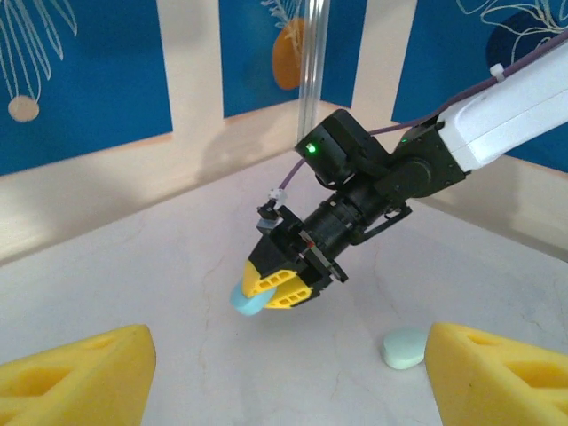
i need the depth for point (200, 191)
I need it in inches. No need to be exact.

Estimated at 29 inches.

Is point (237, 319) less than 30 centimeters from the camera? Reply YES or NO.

NO.

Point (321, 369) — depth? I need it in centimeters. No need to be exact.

Somewhere near 41 centimeters.

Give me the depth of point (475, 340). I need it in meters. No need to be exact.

It's about 0.08 meters away.

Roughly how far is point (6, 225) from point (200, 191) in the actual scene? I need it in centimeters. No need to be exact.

It's about 33 centimeters.

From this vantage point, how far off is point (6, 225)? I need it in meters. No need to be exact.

Somewhere near 0.53 meters.

